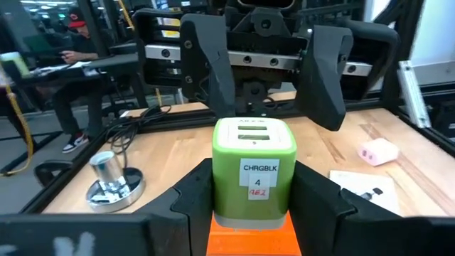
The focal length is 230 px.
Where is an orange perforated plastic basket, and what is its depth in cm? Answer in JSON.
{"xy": [239, 242], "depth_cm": 25.9}
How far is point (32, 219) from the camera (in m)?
0.04
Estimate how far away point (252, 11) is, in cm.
17.4
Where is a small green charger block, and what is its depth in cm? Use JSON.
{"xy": [253, 143], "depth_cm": 8.9}
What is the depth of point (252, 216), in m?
0.09
